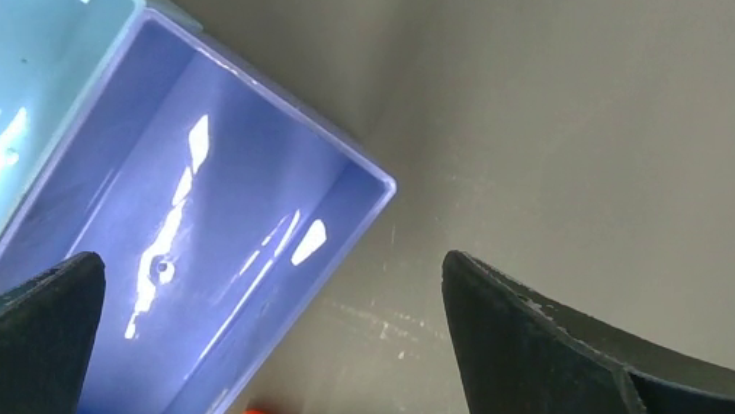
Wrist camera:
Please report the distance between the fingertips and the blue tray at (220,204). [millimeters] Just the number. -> 69
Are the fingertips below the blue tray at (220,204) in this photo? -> yes
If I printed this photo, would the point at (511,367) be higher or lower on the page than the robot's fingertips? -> lower
